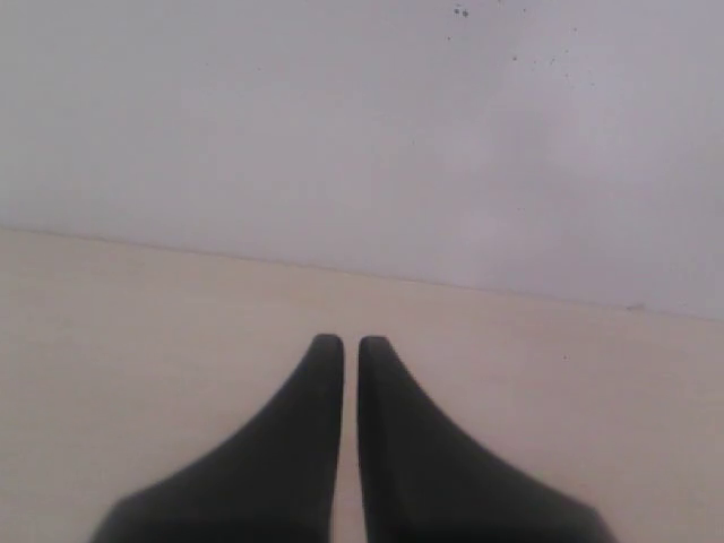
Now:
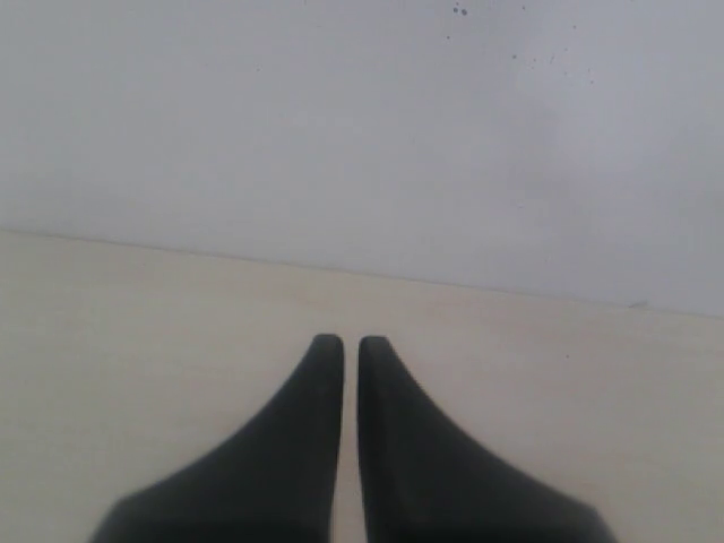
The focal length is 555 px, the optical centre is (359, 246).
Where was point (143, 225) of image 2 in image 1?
[142, 224]
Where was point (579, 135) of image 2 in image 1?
[579, 137]
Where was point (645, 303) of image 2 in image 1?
[643, 305]
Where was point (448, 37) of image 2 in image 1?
[449, 39]
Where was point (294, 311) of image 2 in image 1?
[293, 311]
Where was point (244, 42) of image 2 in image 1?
[245, 42]
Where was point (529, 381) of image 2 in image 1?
[528, 383]
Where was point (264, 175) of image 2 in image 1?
[263, 175]
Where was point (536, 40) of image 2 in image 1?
[537, 42]
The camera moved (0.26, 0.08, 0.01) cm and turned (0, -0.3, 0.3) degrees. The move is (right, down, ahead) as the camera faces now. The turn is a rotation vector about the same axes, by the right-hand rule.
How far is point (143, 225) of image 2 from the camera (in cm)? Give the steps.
Match in image 1: (142, 224)
Lens distortion: small
Without the rotation = (142, 224) rotated by (0, 0.3, -0.3) degrees = (145, 225)
Shift in x = 145 - 143 = 2 px, too small to triangulate
Depth ~ 63.9 cm
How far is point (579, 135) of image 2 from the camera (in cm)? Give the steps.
Match in image 1: (579, 137)
Lens distortion: small
Without the rotation = (579, 137) rotated by (0, 0.3, -0.3) degrees = (582, 136)
Shift in x = 582 - 579 = 3 px, too small to triangulate
Depth ~ 60.5 cm
